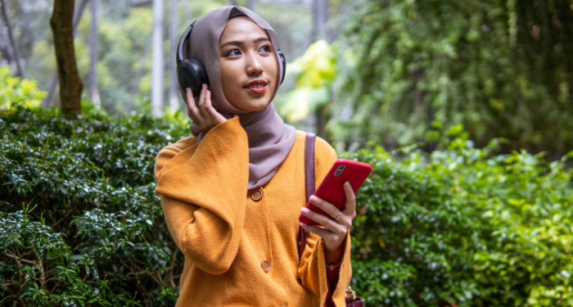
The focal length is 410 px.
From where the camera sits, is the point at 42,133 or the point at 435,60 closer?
the point at 42,133

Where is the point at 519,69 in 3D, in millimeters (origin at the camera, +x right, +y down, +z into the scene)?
(3207, -1161, 5664)

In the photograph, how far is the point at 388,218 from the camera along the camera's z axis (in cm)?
263

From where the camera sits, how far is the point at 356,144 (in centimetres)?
312

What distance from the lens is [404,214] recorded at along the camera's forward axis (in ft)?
8.51

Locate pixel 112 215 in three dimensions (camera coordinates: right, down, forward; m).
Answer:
(-0.79, 0.28, 1.88)

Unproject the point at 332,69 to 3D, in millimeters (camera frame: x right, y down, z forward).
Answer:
(1222, -2228, 10867)

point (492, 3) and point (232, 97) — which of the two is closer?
point (232, 97)

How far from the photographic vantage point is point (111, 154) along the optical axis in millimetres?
2424

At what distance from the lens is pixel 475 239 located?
2.79 m

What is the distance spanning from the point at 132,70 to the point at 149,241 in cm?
2338

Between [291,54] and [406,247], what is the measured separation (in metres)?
25.6

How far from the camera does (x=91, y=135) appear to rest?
8.32 ft

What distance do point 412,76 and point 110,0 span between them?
20207 millimetres

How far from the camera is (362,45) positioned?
23.4ft

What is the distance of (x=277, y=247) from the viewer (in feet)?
4.44

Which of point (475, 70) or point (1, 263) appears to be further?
point (475, 70)

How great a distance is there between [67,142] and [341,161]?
6.35 ft

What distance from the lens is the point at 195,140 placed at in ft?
4.81

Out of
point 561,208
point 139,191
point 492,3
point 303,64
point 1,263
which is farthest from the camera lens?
point 303,64

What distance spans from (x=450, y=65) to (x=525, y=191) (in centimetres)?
327

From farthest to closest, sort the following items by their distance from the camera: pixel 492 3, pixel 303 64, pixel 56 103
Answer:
pixel 303 64 > pixel 492 3 > pixel 56 103

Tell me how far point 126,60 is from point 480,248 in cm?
2322
